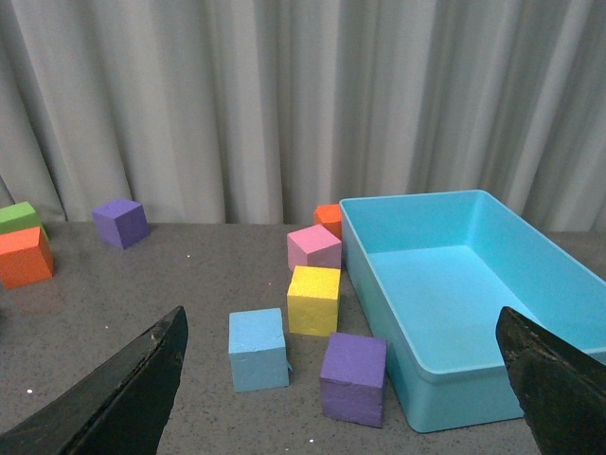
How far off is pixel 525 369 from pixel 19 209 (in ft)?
2.527

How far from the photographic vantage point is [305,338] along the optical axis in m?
0.464

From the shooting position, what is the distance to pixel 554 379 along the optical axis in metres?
0.079

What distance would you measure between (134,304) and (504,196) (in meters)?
0.661

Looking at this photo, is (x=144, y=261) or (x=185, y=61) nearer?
(x=185, y=61)

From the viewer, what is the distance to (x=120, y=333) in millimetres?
477

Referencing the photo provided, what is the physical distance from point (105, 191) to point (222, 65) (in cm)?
31.1

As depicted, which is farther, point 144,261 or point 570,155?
point 570,155

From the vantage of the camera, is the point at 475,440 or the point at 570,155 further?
the point at 570,155

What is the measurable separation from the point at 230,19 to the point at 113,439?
60.7 centimetres

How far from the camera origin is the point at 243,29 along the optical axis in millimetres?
552

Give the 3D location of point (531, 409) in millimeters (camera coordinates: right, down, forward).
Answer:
(53, 41, 86)

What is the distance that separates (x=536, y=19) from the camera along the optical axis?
572 mm

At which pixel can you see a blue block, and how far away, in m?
(258,348), 0.374 m

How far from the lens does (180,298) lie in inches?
21.02

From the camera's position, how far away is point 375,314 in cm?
44.0

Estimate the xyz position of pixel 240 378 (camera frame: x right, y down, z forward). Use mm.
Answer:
(-66, 152, 390)

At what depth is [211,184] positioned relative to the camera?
68.7 cm
